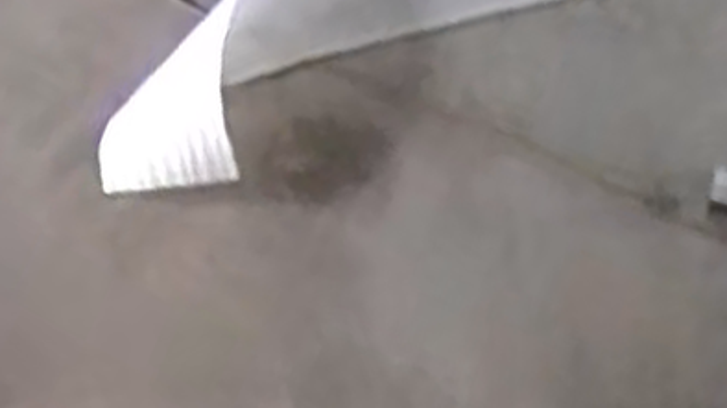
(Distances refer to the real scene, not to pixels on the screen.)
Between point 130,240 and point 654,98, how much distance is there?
632 millimetres

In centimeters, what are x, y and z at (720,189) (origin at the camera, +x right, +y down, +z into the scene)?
(39.4, -1.6, 154.0)

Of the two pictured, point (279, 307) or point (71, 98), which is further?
point (71, 98)

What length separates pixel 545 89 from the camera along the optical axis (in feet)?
5.57

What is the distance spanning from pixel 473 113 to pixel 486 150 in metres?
0.10

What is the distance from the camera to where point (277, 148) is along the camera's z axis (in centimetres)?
157.7

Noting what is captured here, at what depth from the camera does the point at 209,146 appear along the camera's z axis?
5.158ft

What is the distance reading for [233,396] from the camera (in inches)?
56.82

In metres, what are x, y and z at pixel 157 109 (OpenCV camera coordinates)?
(-0.234, -0.107, 1.609)

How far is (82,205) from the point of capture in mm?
1563

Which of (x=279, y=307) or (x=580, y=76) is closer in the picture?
(x=279, y=307)

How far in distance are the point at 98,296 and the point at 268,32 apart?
412 millimetres

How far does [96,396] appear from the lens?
1.43 meters

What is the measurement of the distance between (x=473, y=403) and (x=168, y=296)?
342 millimetres

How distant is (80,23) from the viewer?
1.73 m

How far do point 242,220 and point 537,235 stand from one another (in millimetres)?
326

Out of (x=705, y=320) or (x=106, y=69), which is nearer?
(x=705, y=320)

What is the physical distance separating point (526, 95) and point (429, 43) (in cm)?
13.9

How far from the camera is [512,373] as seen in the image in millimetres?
1468

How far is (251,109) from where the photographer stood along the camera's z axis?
158.8 cm

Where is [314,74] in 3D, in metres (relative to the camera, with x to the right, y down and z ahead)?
(-0.058, -0.154, 1.674)
